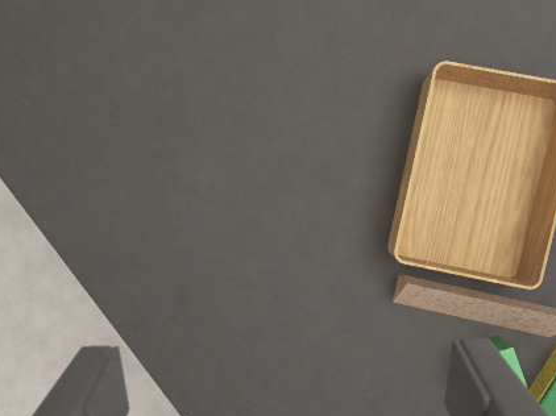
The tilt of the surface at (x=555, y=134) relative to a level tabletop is 89 deg.
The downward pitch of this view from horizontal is 84 deg.
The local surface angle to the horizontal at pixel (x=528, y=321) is 63 deg.
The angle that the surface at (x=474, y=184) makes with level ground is 0 deg.
